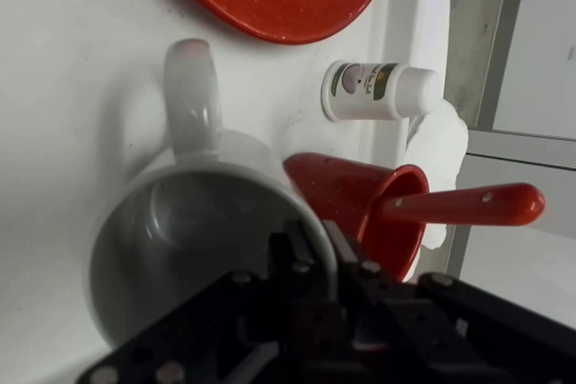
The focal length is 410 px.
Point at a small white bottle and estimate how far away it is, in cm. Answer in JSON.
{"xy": [370, 90], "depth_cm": 27.1}
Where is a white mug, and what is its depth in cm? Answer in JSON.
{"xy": [199, 211], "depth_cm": 20.2}
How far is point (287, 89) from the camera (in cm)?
27.0
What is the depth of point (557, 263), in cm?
263.6
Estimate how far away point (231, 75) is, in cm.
23.5
